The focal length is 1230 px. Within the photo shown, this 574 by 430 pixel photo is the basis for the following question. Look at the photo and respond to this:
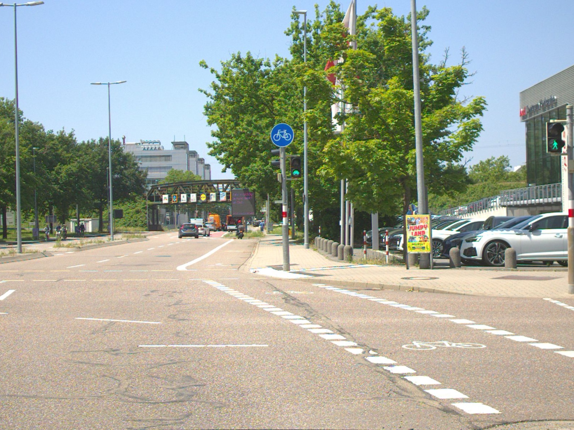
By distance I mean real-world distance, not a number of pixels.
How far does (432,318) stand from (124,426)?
8.59 meters

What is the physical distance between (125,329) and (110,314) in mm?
2560

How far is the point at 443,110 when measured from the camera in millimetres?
32040

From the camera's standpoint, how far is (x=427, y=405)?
30.7ft

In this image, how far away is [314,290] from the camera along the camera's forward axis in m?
22.9

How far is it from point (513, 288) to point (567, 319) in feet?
21.9

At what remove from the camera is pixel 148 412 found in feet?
29.8

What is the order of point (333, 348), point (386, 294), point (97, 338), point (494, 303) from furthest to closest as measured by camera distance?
1. point (386, 294)
2. point (494, 303)
3. point (97, 338)
4. point (333, 348)

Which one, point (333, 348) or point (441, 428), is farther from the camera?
point (333, 348)

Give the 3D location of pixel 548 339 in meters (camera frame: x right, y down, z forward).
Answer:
(2.93, 1.39, 13.83)

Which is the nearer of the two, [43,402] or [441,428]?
[441,428]

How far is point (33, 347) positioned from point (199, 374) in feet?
9.49

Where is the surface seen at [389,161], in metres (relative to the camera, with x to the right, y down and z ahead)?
(2.56, -1.33, 30.63)

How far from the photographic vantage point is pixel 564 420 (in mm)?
8796

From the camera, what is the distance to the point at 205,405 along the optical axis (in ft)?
30.9

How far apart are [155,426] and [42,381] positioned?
2.43 metres

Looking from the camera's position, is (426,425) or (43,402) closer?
(426,425)

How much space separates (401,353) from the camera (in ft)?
41.2

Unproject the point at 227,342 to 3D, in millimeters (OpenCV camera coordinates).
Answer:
(-658, 1418, 13737)

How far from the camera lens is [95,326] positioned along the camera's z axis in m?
15.7

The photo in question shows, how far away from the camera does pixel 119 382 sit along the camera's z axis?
34.4 ft

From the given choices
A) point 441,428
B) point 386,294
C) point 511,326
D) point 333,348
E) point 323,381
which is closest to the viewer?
point 441,428

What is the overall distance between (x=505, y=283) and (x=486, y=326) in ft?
27.2
